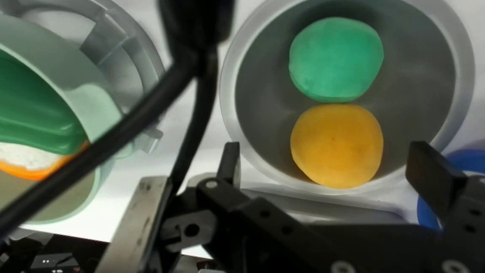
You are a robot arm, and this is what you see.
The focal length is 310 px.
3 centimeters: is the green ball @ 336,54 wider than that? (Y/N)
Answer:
Y
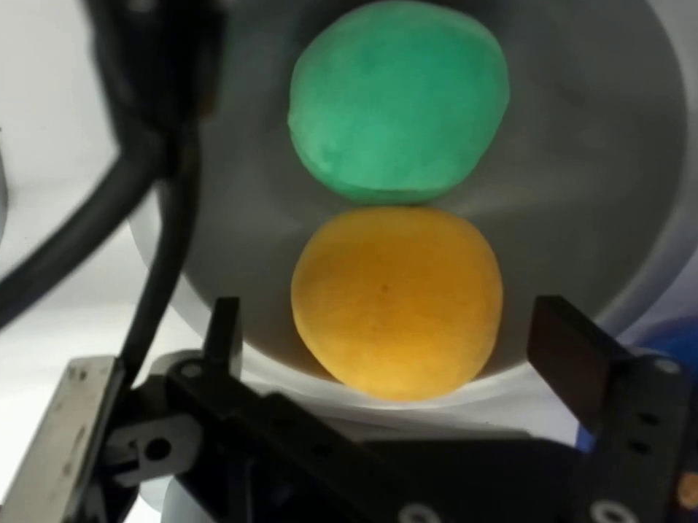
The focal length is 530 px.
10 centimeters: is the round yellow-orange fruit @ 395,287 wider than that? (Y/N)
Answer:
N
